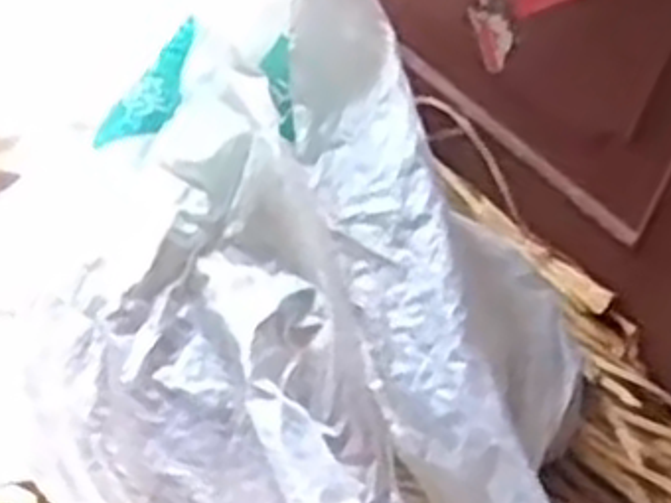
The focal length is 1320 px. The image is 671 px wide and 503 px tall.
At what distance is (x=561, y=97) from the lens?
3.761 ft

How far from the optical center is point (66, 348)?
0.927m

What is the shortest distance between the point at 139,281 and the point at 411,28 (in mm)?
406

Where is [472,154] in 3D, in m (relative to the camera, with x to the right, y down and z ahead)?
(0.121, -0.086, 1.216)

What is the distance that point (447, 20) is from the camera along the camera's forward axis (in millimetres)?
1185

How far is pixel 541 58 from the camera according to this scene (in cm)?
115.0

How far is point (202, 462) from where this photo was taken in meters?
0.892

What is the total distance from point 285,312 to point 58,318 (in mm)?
176

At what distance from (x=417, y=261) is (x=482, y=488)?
0.540ft

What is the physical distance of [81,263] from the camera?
974 millimetres

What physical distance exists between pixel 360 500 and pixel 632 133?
1.386 feet

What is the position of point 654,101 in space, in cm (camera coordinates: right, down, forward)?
(24.5, -11.6, 107.8)

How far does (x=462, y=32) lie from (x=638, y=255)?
0.242 m

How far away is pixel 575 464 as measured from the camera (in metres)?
1.058

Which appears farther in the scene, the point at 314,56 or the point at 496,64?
the point at 496,64

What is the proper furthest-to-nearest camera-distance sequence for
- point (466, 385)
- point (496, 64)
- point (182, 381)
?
1. point (496, 64)
2. point (182, 381)
3. point (466, 385)

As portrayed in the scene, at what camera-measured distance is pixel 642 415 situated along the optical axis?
1.115 meters

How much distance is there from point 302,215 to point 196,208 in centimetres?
8.7

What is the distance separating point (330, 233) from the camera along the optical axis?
0.927 meters

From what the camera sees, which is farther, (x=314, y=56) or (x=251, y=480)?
(x=314, y=56)

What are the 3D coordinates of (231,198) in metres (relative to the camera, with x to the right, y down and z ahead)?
(-0.075, -0.038, 0.953)

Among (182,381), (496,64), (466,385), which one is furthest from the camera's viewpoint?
(496,64)

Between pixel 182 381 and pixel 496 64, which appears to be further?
pixel 496 64
